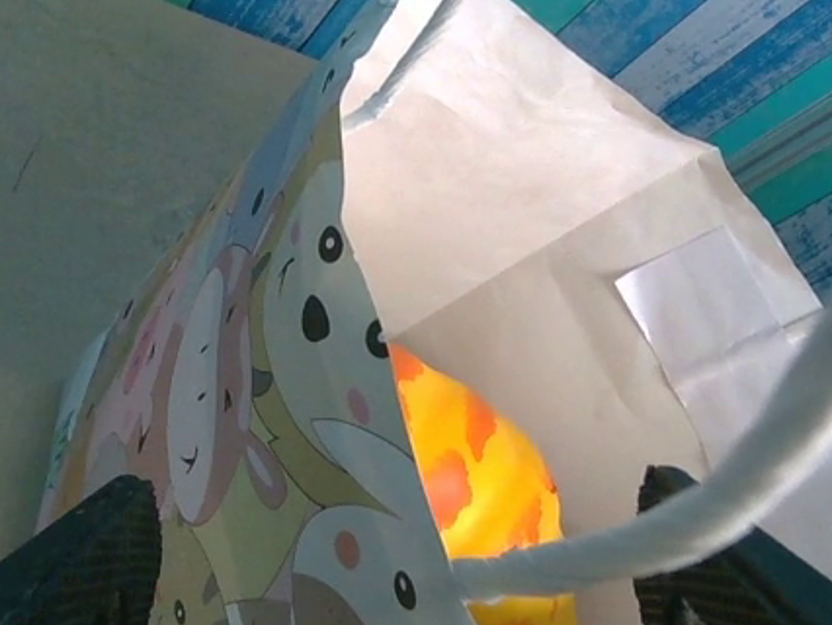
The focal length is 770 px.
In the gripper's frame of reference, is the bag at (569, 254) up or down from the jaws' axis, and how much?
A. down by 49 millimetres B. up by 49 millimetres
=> A.
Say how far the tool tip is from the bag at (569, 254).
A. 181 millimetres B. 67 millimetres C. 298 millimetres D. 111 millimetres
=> A.
